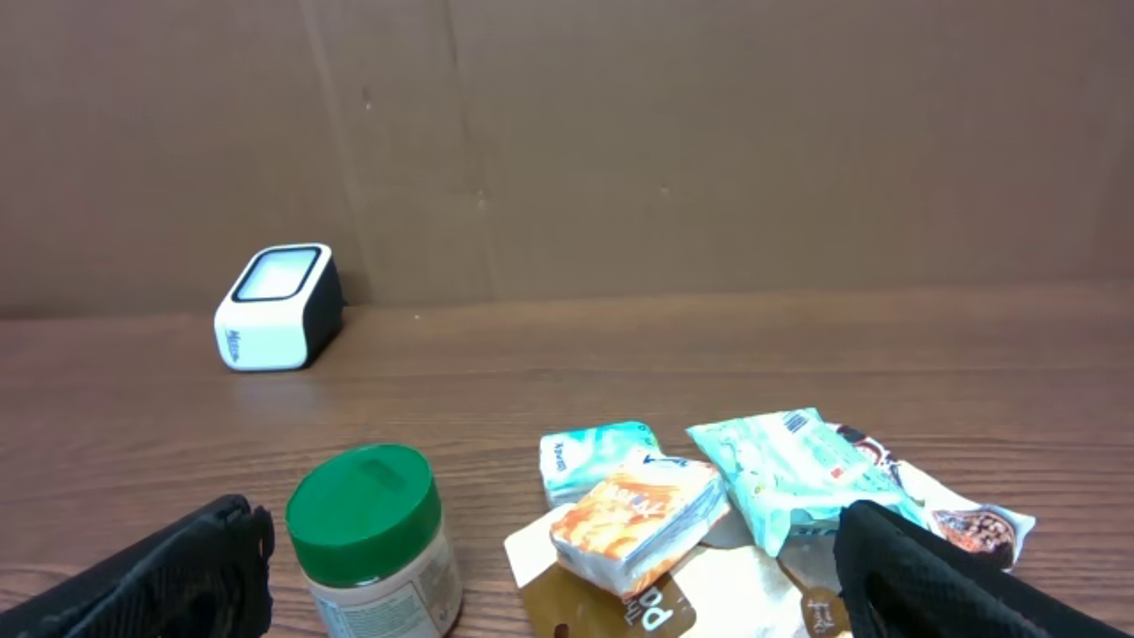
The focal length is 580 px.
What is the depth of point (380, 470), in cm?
27.1
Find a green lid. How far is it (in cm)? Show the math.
Pixel: (364, 505)
Endpoints: (289, 534), (437, 495)
Size in pixels = √((437 − 289)² + (534 − 495)²) = 153 px
Real size ≈ 6.2 cm
Distance from the camera = focal length × real size / size in pixels = 580 × 6.2 / 153 = 23.5 cm
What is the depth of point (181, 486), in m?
0.41
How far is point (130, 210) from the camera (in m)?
0.68
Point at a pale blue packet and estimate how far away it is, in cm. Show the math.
Pixel: (580, 452)
Endpoints: (540, 473), (657, 444)
Size in pixels = √((657 − 540)² + (473 − 444)²) = 121 px
Real size ≈ 7.3 cm
Distance from the camera = focal length × real size / size in pixels = 580 × 7.3 / 121 = 35.0 cm
